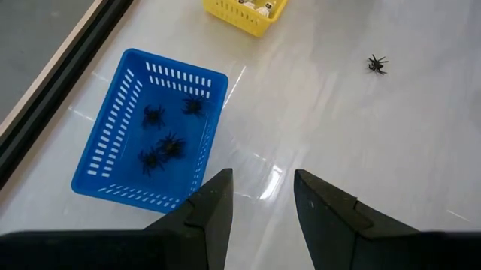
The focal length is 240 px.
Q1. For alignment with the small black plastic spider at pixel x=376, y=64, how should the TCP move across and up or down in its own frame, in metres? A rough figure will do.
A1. 0.19 m to the right and 0.03 m up.

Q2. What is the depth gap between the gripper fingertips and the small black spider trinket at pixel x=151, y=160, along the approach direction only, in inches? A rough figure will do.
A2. 6 in.

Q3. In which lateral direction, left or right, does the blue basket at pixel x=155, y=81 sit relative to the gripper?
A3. Left.

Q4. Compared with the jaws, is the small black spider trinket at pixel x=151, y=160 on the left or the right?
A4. Left.

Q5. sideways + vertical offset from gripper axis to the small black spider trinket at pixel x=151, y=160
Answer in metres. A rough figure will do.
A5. 0.12 m to the left and 0.07 m down.

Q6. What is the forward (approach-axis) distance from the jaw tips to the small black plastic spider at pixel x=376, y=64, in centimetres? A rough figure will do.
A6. 28 cm.

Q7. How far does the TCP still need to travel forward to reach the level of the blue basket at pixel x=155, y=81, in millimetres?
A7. 203 mm.

